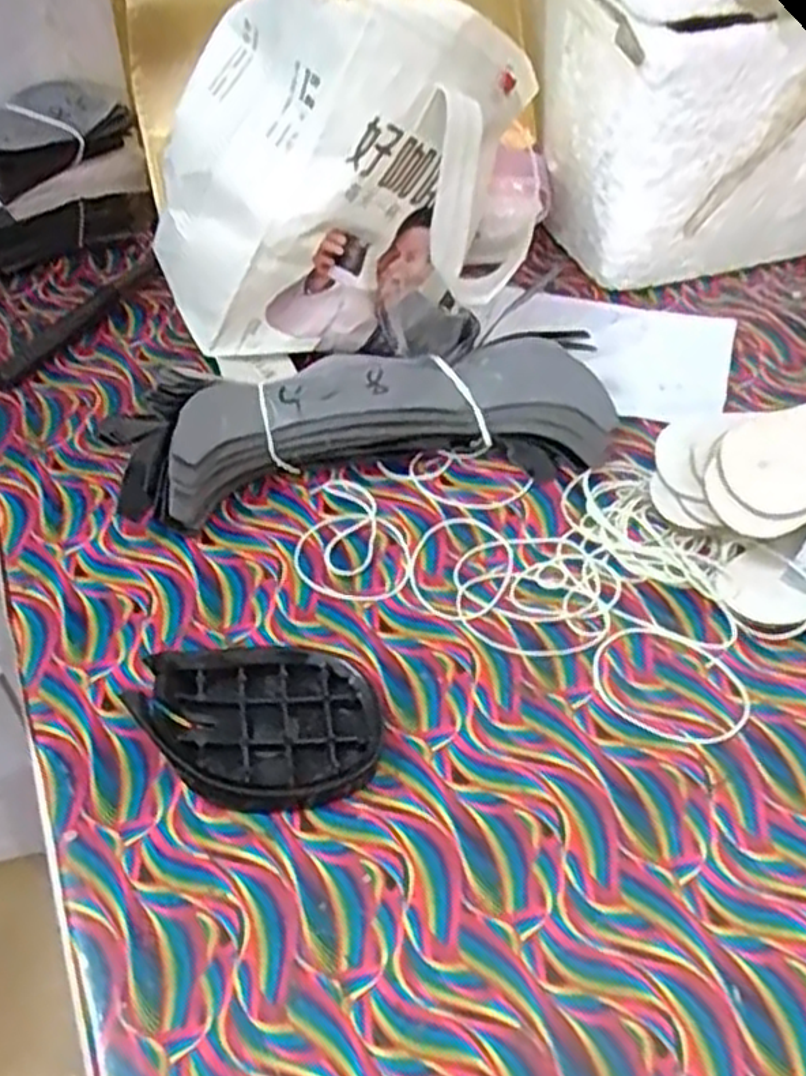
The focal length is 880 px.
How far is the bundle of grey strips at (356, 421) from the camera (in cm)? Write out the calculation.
Opposite edges: (124, 468), (608, 392)
Real size ≈ 31.5 cm
Apparent size = sqrt((608 - 124)^2 + (468 - 392)^2) = 490 px
Distance = focal length * real size / apparent size = 880 * 31.5 / 490 = 56.6 cm
